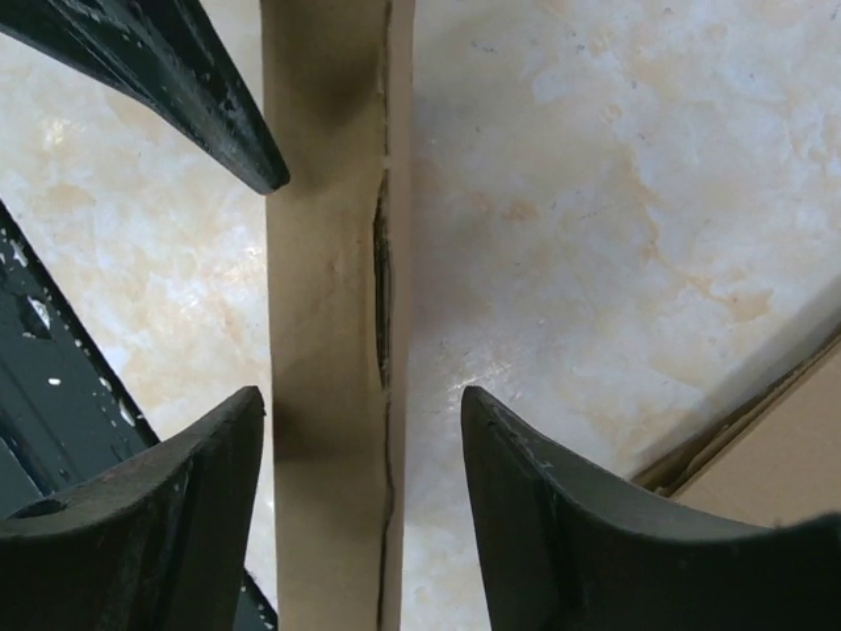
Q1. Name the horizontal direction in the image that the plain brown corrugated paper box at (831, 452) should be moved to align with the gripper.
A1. Left

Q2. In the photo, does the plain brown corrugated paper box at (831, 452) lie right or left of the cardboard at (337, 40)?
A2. Right

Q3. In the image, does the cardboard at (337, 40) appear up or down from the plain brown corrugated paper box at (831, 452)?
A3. Up

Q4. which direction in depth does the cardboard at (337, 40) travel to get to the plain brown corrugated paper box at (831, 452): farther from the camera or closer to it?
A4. Farther

